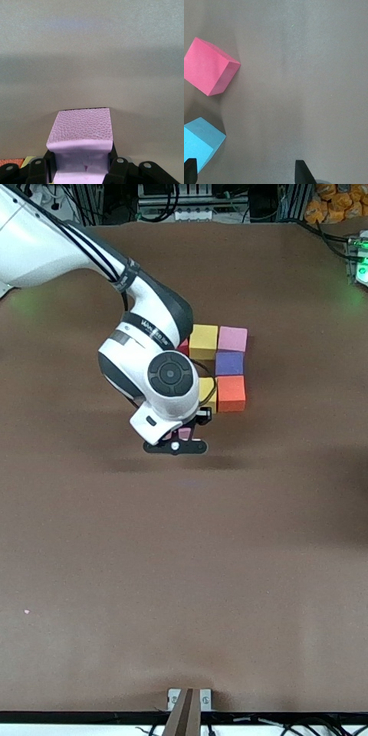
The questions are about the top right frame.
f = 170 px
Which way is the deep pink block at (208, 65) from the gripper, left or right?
Left.
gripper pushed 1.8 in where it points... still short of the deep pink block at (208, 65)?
Yes.
